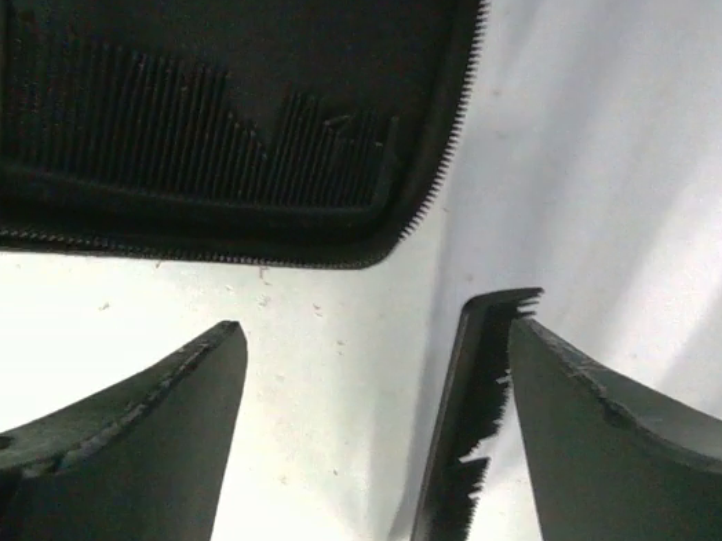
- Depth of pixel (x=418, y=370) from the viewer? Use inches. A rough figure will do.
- 9 inches
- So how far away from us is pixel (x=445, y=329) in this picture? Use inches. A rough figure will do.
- 9 inches
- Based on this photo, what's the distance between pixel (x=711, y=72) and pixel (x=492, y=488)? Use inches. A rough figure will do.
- 8 inches
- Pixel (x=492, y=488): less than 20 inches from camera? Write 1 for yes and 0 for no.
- 1
